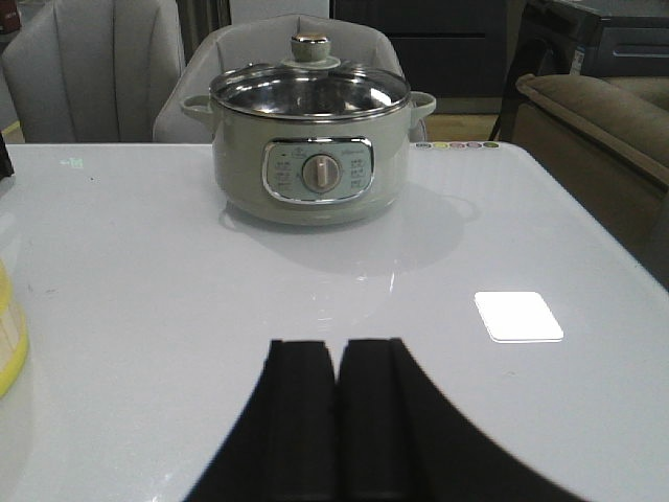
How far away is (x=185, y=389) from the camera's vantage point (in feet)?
1.308

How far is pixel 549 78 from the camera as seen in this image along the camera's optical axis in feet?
5.004

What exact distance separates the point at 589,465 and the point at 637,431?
0.055 m

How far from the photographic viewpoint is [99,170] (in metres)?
0.742

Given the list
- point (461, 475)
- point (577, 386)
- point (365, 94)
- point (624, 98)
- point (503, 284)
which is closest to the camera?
point (461, 475)

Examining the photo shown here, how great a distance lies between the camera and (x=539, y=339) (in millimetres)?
453

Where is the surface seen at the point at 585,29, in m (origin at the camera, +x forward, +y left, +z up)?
(1.625, -0.797, 0.654)

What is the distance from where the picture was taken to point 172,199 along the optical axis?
0.673 metres

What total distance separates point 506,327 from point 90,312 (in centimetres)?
37.9

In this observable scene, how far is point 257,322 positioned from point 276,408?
0.377 m

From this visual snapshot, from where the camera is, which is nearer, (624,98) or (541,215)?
(541,215)

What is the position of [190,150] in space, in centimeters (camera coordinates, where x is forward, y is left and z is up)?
(81.8, 22.2, 14.1)

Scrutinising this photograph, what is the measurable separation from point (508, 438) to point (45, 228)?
537mm

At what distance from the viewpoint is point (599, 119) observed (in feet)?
4.191

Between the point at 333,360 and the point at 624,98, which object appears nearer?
the point at 333,360

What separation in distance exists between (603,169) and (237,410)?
3.803ft

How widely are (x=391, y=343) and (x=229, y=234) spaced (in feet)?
1.626

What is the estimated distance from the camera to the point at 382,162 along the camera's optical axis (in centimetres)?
57.4

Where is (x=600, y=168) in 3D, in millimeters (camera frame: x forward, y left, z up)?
(1256, -652, 170)

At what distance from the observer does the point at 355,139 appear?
1.770 feet

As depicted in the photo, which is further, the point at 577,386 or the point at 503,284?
the point at 503,284

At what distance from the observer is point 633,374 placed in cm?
42.1

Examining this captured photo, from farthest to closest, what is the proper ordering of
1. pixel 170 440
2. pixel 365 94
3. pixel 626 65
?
pixel 626 65
pixel 365 94
pixel 170 440
